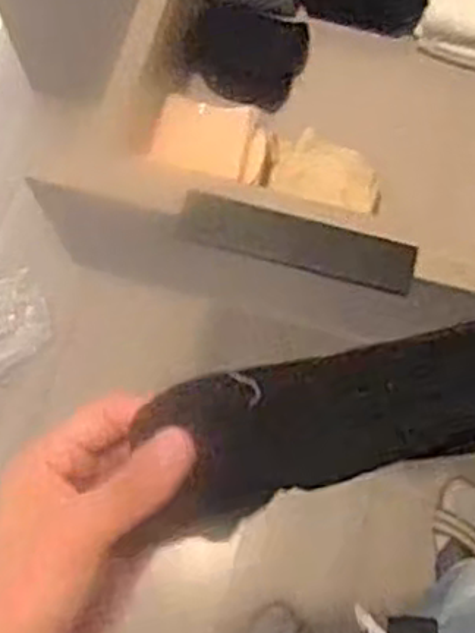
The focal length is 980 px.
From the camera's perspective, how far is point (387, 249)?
23.98 inches

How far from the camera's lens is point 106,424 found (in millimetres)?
425

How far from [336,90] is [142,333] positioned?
79.1 cm

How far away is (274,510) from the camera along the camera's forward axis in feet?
4.576

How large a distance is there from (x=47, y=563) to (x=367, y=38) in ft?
1.805

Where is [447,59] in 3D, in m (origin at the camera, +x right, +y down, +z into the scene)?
(0.175, -0.214, 0.791)

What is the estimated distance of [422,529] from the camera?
1.405m

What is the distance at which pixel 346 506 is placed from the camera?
4.598 feet

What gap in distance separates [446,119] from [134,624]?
846 millimetres

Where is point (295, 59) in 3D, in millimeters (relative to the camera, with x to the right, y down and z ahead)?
(49, -217, 803)

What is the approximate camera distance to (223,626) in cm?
136.0

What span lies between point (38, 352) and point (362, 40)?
0.869 metres

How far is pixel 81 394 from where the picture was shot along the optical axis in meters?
1.514

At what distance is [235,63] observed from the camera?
2.615 feet

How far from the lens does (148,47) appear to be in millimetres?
662

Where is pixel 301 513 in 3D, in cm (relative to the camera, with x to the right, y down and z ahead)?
(8.8, 26.8, 139.7)
